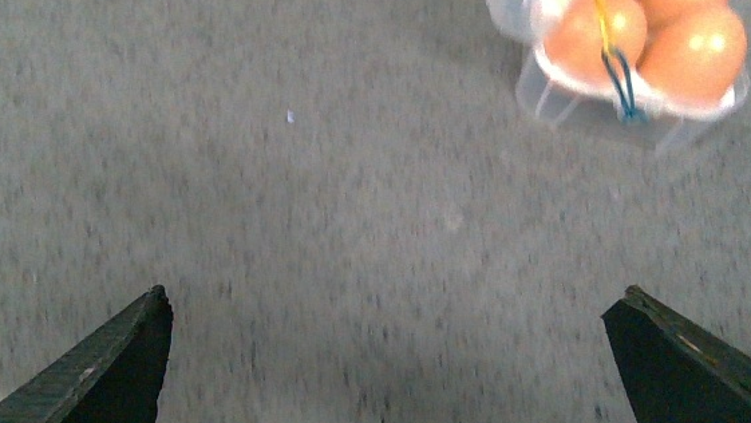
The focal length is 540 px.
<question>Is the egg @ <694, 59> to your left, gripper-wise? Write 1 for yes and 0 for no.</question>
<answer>0</answer>
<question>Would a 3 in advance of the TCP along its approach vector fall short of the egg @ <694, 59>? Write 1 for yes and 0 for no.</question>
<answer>1</answer>
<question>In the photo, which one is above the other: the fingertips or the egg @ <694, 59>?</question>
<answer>the egg @ <694, 59></answer>
